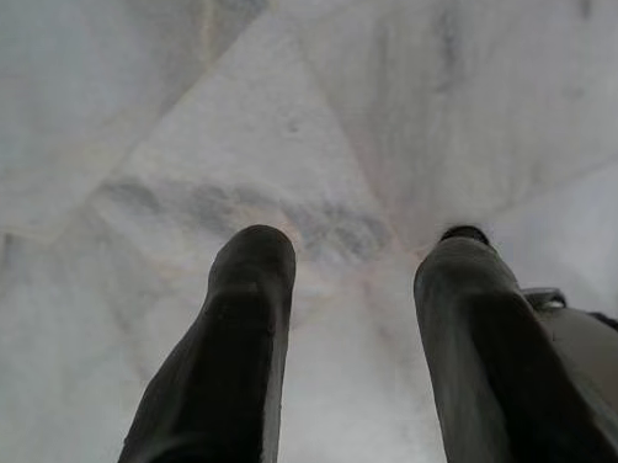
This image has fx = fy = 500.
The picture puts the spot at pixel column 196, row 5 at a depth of 65.1 cm.
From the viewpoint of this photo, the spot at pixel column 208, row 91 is 65.6 cm away.
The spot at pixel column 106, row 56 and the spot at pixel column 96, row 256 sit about 26.8 cm from each other.
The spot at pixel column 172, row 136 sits 66.5 cm from the camera.
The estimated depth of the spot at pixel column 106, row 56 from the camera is 66.7 cm.
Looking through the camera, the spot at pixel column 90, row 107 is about 67.4 cm away.
